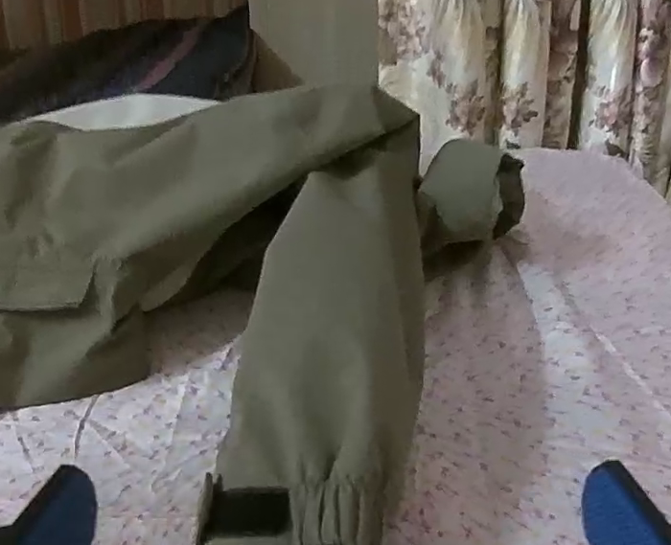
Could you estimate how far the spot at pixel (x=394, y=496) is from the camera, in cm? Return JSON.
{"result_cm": 24.9}
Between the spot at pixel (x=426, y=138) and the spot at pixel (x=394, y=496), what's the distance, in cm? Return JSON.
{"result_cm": 54.4}
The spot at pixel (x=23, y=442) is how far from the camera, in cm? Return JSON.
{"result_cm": 30.7}
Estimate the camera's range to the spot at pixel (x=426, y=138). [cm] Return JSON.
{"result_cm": 71.6}
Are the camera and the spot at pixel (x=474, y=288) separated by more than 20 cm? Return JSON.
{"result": true}
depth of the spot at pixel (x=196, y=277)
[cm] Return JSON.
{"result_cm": 41.5}
